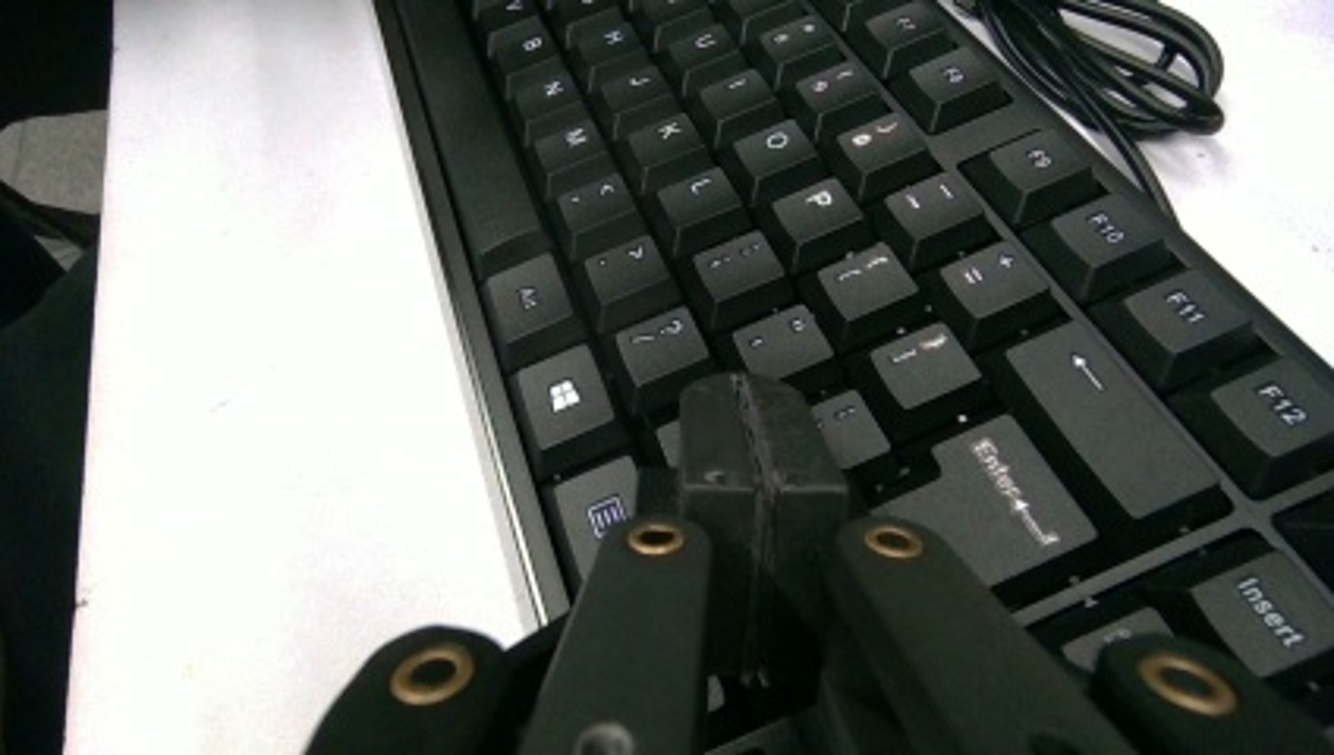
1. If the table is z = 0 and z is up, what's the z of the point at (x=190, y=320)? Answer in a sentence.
Measured up from the table, the point at (x=190, y=320) is at 0 millimetres.
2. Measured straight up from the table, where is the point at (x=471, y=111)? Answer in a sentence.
Measured up from the table, the point at (x=471, y=111) is at 17 millimetres.
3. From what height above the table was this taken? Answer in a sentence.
The camera is 124 millimetres above the table.
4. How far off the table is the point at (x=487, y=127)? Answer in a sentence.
The point at (x=487, y=127) is 18 millimetres above the table.
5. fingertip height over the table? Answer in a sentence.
To bring its tips level with the table, the hand must descend 22 millimetres.
